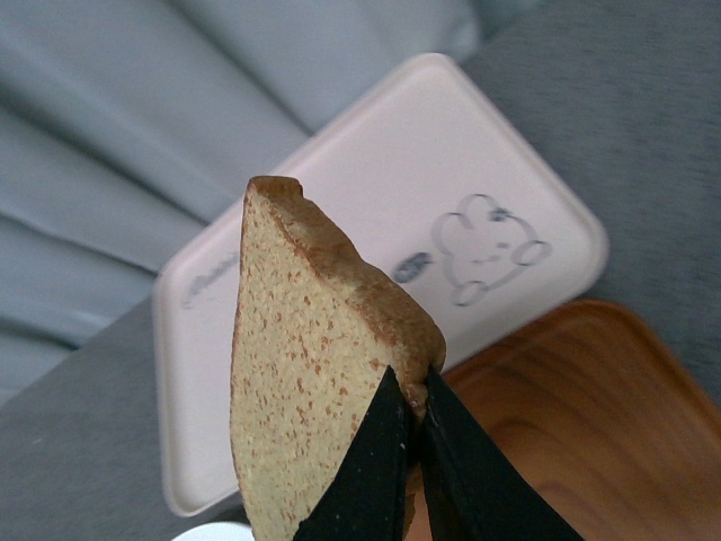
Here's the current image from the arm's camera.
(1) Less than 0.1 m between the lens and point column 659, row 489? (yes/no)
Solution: No
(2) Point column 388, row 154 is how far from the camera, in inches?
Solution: 14.7 in
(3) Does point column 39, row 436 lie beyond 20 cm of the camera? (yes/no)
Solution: Yes
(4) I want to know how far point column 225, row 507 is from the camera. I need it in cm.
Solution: 33.8 cm
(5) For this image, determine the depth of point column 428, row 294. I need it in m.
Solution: 0.307 m
